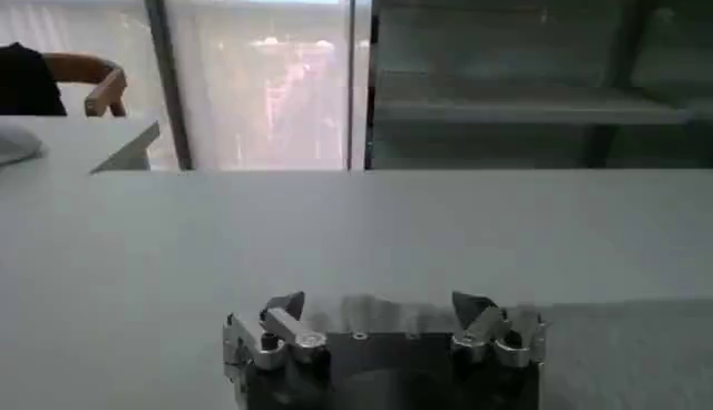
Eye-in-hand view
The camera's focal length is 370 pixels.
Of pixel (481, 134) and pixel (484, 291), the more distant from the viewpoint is pixel (481, 134).
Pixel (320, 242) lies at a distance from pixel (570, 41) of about 1.358 m.
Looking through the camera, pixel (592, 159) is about 1.403 m away.
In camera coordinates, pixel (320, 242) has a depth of 0.295 m.
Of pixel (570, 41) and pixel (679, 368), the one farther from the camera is pixel (570, 41).
